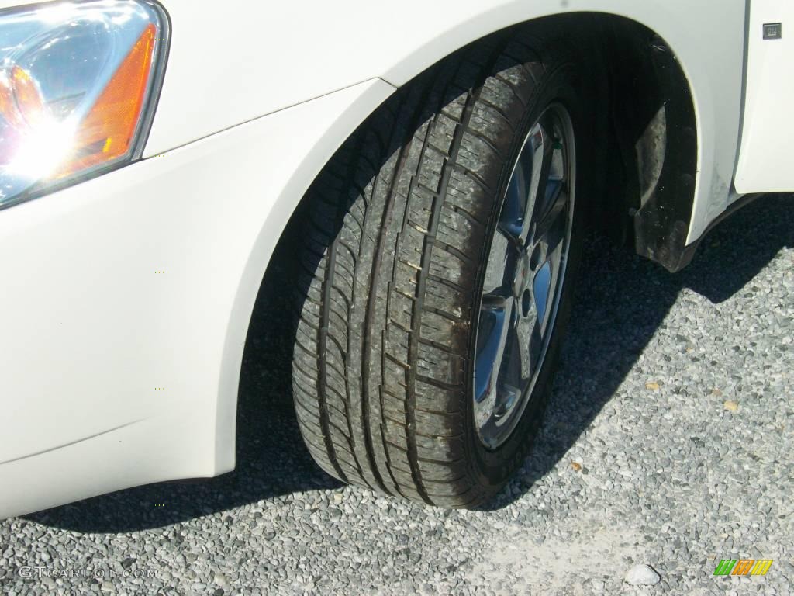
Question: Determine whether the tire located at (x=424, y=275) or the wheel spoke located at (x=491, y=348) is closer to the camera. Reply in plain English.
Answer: Of the tire located at (x=424, y=275) and the wheel spoke located at (x=491, y=348), the one in front from the camera's view is the tire.

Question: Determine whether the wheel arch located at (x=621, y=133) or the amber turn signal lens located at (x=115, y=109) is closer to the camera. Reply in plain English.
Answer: Of the wheel arch located at (x=621, y=133) and the amber turn signal lens located at (x=115, y=109), the one in front from the camera's view is the amber turn signal lens.

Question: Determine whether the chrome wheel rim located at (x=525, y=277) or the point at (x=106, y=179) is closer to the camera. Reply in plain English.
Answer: Of the chrome wheel rim located at (x=525, y=277) and the point at (x=106, y=179), the one in front from the camera's view is the point at (x=106, y=179).

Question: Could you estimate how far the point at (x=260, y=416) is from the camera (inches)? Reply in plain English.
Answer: The depth of the point at (x=260, y=416) is 81.8 inches.

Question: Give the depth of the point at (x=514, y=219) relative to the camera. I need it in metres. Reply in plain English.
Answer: From the lens, the point at (x=514, y=219) is about 1.842 metres away.

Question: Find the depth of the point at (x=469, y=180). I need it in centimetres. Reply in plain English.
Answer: The camera sees the point at (x=469, y=180) at a depth of 160.9 centimetres.

